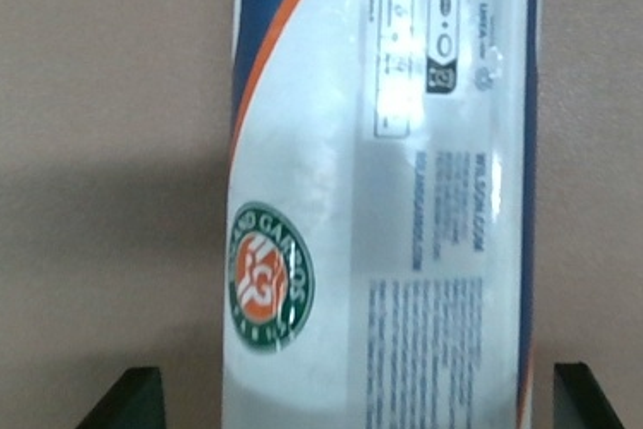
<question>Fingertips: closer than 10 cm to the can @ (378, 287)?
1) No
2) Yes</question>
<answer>2</answer>
